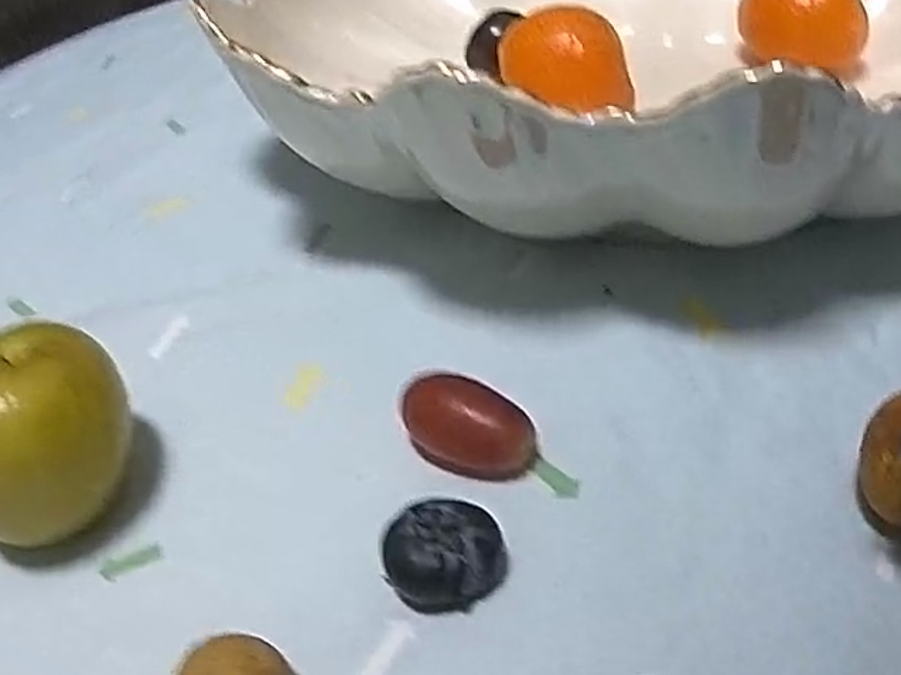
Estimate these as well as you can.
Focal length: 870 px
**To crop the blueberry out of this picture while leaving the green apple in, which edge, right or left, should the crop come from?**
right

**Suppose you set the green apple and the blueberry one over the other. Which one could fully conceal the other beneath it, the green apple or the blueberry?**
the green apple

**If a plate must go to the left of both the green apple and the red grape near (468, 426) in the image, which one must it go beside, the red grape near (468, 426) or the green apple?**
the green apple

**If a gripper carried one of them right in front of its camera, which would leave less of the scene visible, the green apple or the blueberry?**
the green apple

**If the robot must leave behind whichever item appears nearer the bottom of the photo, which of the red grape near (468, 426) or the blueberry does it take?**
the red grape

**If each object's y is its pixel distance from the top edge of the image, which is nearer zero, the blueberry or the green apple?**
the green apple

